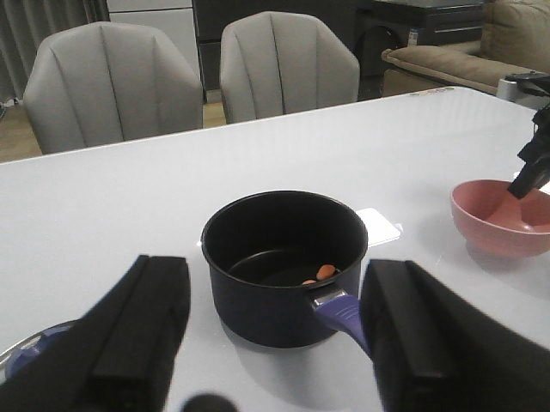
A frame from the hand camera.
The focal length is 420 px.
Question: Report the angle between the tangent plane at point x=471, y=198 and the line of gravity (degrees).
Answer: 25

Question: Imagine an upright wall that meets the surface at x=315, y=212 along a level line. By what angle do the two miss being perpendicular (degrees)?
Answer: 85

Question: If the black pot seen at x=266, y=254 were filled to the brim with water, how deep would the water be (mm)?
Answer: 88

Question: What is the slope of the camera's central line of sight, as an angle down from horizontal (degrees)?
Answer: 32

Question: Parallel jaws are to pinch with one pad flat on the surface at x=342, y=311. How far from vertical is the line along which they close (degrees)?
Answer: 28

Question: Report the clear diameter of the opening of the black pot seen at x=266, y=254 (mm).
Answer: 151

